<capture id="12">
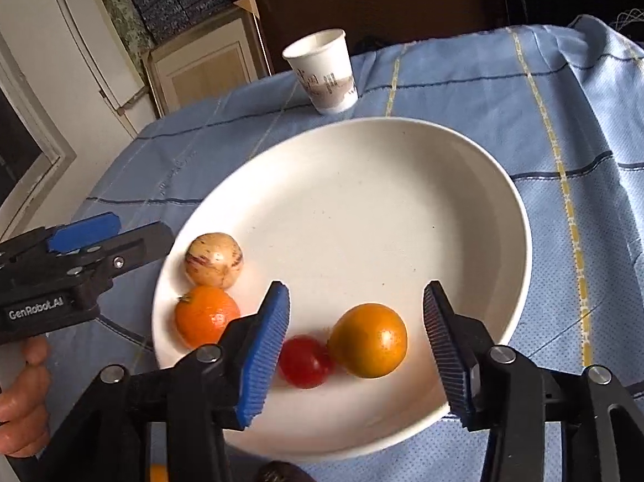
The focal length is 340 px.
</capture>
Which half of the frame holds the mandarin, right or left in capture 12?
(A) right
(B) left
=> (B) left
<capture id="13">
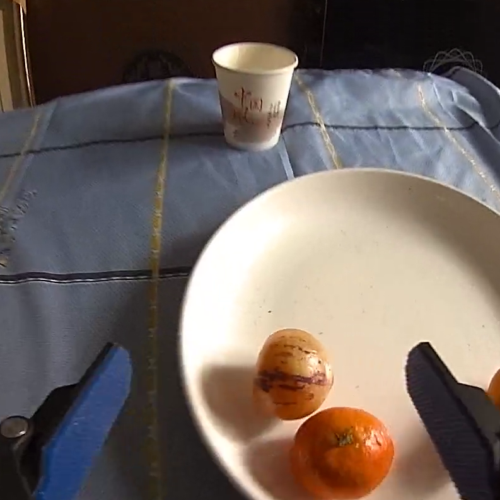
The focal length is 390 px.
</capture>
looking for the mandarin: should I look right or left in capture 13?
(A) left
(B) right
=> (B) right
